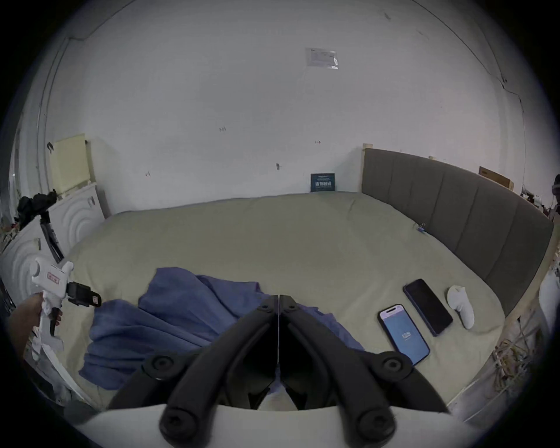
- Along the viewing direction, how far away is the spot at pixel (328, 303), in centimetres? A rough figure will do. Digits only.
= 33
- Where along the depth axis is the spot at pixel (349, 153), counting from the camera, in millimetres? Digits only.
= 1037
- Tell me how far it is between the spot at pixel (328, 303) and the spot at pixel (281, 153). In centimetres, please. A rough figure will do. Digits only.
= 93
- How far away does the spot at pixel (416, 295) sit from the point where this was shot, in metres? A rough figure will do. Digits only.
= 0.30
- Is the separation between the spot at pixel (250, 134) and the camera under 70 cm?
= no
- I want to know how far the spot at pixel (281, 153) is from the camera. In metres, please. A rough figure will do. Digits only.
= 1.01
